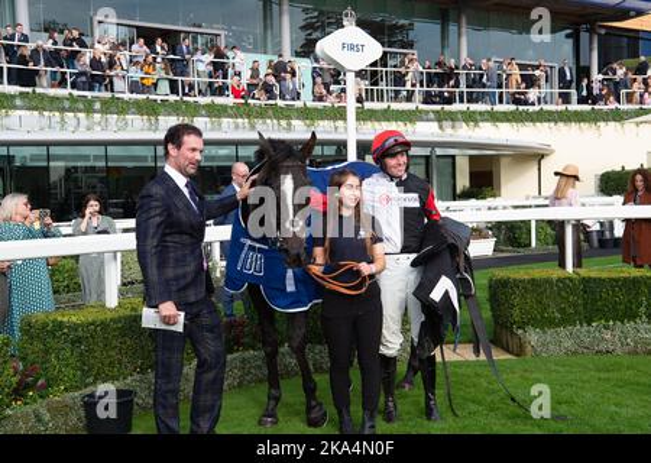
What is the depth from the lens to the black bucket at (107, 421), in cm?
412.1
